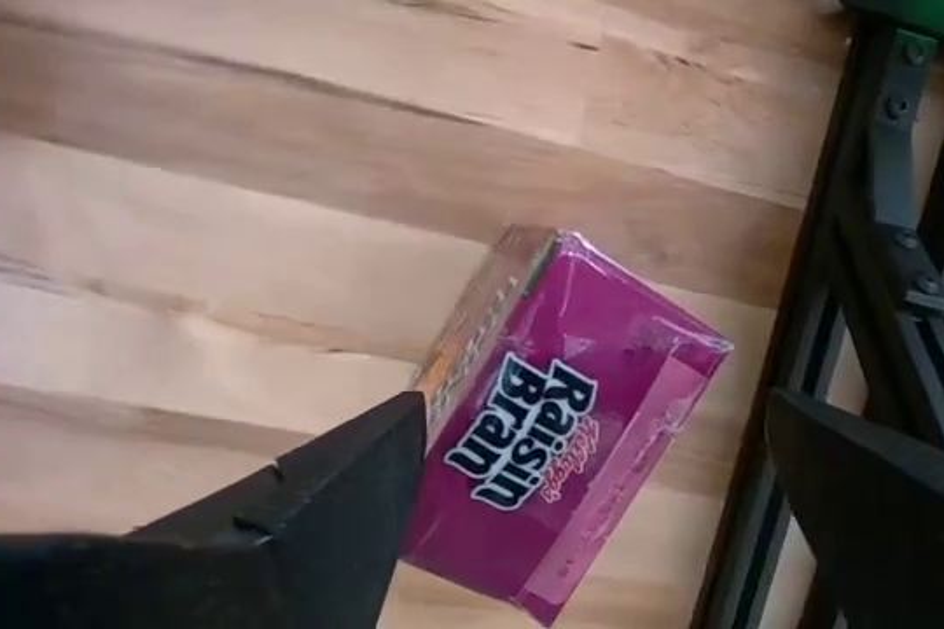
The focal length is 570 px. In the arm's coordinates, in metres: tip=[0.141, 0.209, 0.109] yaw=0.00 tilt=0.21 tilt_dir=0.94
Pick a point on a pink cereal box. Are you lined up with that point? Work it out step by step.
Pink cereal box: pixel (565, 444)
Spot straight below the gripper: (605, 416)
Error right in the image ≈ -0.009 m
Error up in the image ≈ -0.003 m
Image right, in the arm's axes = (cos(yaw), sin(yaw)) = (cos(0.00), sin(0.00)) = (1.000, 0.000)
Image up, in the arm's axes = (-sin(yaw), cos(yaw)) = (0.000, 1.000)
Move = error right × image right + error up × image up = -0.009 × (1.000, 0.000) + (-0.003) × (0.000, 1.000) = (-0.009, -0.003) m
Goal = tip + move = (0.141, 0.209) + (-0.009, -0.003) = (0.132, 0.206) m
Distance to move = √((-0.009)² + (-0.003)²) = 0.009 m
Lined up (within 0.02 m)? 0.009 < 0.02, so yes
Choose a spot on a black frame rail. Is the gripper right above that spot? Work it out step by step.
Black frame rail: pixel (888, 315)
Spot straight below the gripper: (605, 416)
Error right in the image ≈ 0.113 m
Error up in the image ≈ 0.004 m
Image right, in the arm's axes = (cos(yaw), sin(yaw)) = (cos(0.00), sin(0.00)) = (1.000, 0.000)
Image up, in the arm's axes = (-sin(yaw), cos(yaw)) = (0.000, 1.000)
Move = error right × image right + error up × image up = 0.113 × (1.000, 0.000) + 0.004 × (0.000, 1.000) = (0.113, 0.004) m
Goal = tip + move = (0.141, 0.209) + (0.113, 0.004) = (0.254, 0.213) m
Distance to move = √(0.113² + 0.004²) = 0.113 m
Lined up (within 0.02 m)? 0.113 ≥ 0.02, so no
